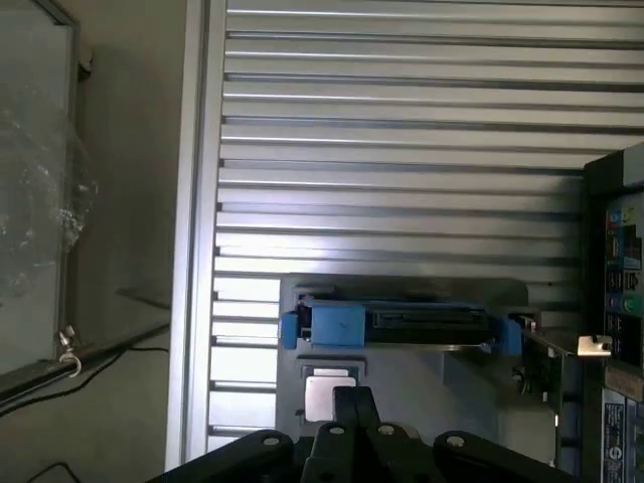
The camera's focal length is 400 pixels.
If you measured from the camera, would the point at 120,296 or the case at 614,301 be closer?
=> Looks like the case at 614,301.
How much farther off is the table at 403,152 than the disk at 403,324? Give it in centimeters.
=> The table at 403,152 sits 15.9 centimetres further back.
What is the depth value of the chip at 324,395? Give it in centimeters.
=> Close to 33.3 centimetres.
